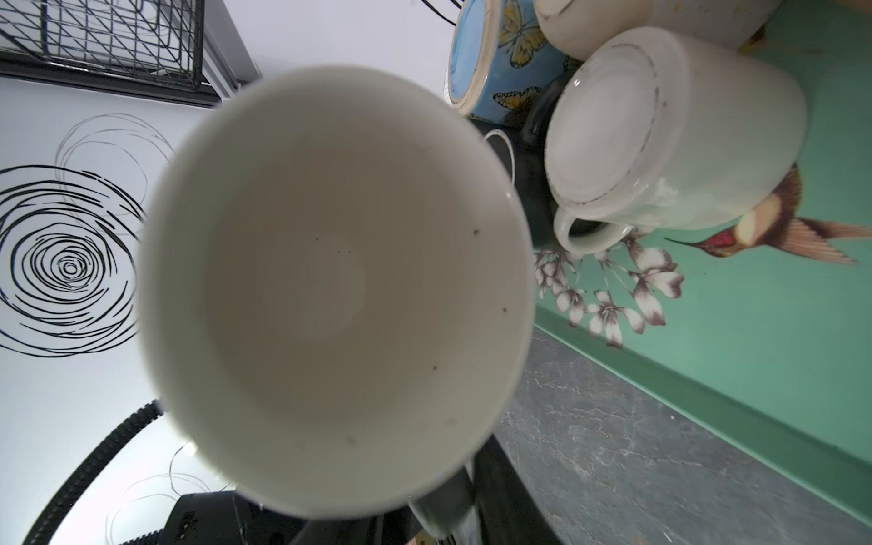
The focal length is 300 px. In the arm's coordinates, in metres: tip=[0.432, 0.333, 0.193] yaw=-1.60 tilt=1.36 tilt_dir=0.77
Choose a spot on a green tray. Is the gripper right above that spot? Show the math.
Green tray: at (755, 358)
Going straight down, the gripper lands at: (788, 423)
Gap right in the picture ≈ -0.005 m
Gap up in the picture ≈ 0.027 m
Picture right, in the arm's axes = (cos(yaw), sin(yaw)) = (cos(-1.60), sin(-1.60)) = (-0.029, -1.000)
Picture up, in the arm's axes = (-sin(yaw), cos(yaw)) = (1.000, -0.029)
Move = gap right × picture right + gap up × picture up = -0.005 × (-0.029, -1.000) + 0.027 × (1.000, -0.029) = (0.027, 0.004) m
New position = tip + move = (0.432, 0.333) + (0.027, 0.004) = (0.459, 0.337) m
Distance to move = √(0.027² + 0.004²) = 0.027 m
Lined up (within 0.02 m)? 0.027 ≥ 0.02, so no
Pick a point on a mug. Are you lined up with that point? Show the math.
Mug: at (676, 129)
Going straight down, the gripper lands at: (788, 423)
Gap right in the picture ≈ 0.033 m (as if seen from straight overhead; perspective puts the point's pixel left of the landing spot)
Gap up in the picture ≈ 0.107 m
Picture right, in the arm's axes = (cos(yaw), sin(yaw)) = (cos(-1.60), sin(-1.60)) = (-0.029, -1.000)
Picture up, in the arm's axes = (-sin(yaw), cos(yaw)) = (1.000, -0.029)
Move = gap right × picture right + gap up × picture up = 0.033 × (-0.029, -1.000) + 0.107 × (1.000, -0.029) = (0.106, -0.036) m
New position = tip + move = (0.432, 0.333) + (0.106, -0.036) = (0.538, 0.297) m
Distance to move = √(0.106² + (-0.036)²) = 0.112 m
Lined up (within 0.02 m)? 0.112 ≥ 0.02, so no
